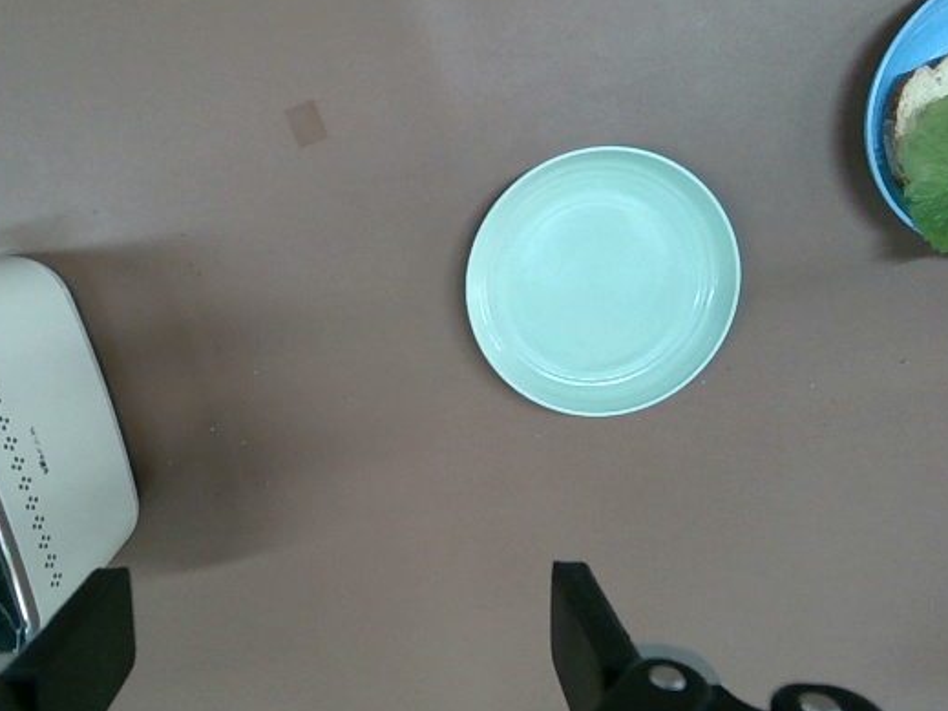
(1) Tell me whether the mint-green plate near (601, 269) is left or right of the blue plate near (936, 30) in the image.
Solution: Left.
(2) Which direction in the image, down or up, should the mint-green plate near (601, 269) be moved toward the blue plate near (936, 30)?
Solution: Up.
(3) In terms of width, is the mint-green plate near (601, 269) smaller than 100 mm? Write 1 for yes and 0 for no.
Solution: 0
